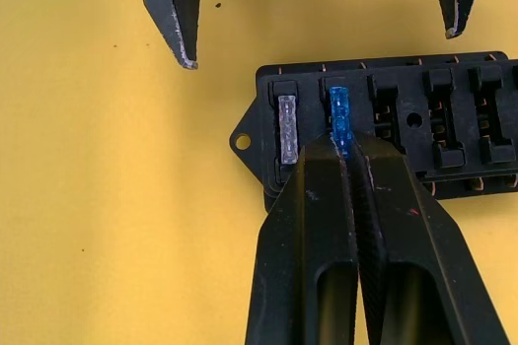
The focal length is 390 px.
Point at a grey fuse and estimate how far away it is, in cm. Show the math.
Location: (288, 128)
Opposite edges: (286, 96), (290, 165)
Apparent size = √((290 - 286)² + (165 - 96)²) = 69 px
Physical size ≈ 1.9 cm
Depth = focal length · physical size / apparent size = 390 · 1.9 / 69 = 10.7 cm
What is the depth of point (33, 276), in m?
0.124
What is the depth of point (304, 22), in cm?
14.6
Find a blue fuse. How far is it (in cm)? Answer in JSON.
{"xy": [337, 105], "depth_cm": 10.5}
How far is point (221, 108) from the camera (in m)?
0.138
